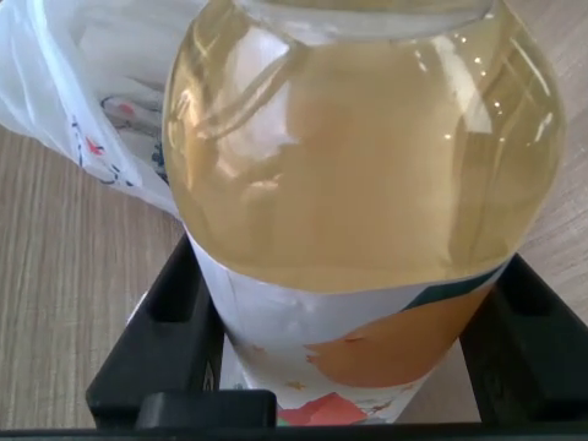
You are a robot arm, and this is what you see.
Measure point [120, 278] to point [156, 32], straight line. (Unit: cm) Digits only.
21.5
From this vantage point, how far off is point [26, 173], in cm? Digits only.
26.1
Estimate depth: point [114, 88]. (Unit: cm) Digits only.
30.7
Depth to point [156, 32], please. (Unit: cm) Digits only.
33.8
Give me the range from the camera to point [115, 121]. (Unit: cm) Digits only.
29.9
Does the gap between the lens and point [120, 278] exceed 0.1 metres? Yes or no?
yes
